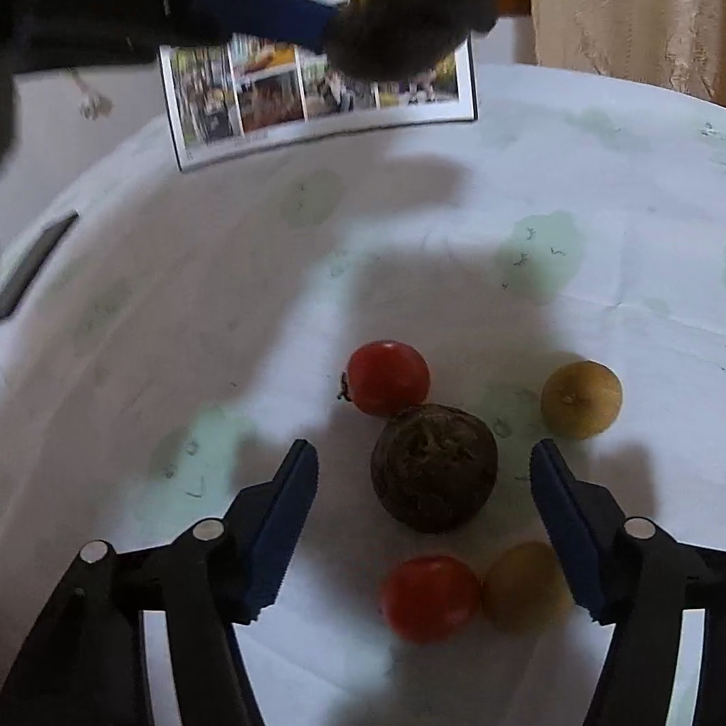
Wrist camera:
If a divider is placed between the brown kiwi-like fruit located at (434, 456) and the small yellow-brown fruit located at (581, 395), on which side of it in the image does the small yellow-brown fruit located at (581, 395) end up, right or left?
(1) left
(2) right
(2)
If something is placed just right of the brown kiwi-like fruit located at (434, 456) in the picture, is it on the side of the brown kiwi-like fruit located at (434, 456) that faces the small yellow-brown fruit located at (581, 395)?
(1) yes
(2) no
(1)
